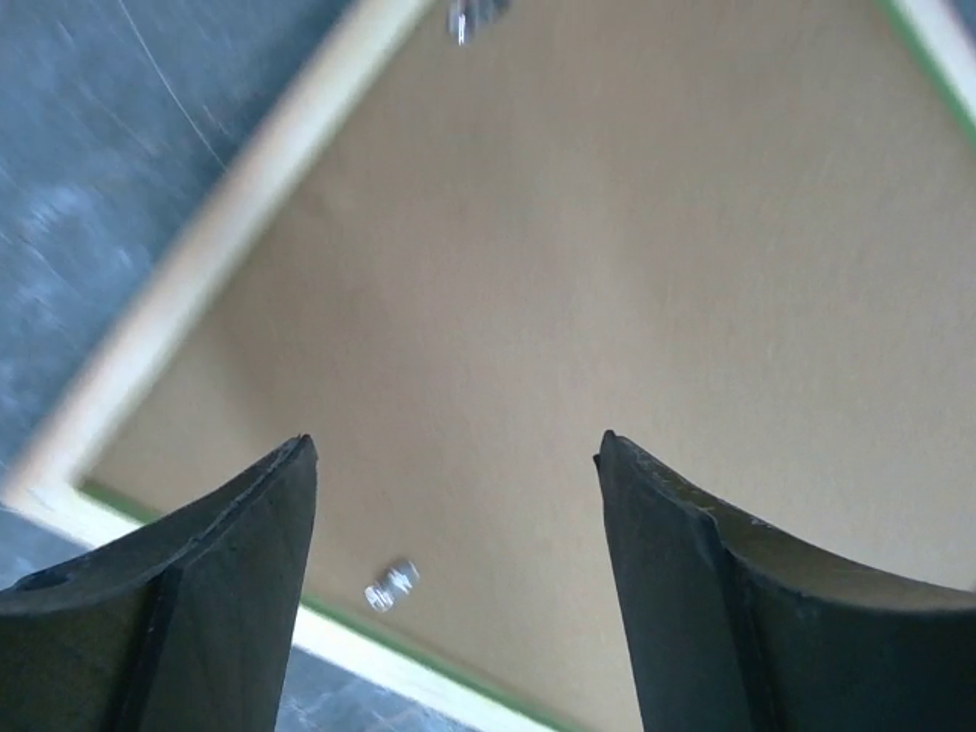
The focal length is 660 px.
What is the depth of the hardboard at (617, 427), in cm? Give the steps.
Real size: about 31.3 cm
Edges: (445, 662), (900, 44)
Size in pixels = sqrt((900 - 445)^2 + (662 - 44)^2) = 767 px
Depth = focal length * real size / size in pixels = 660 * 31.3 / 767 = 26.9 cm
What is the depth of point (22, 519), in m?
0.23
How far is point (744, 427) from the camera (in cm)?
29.6
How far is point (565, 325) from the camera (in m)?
0.25
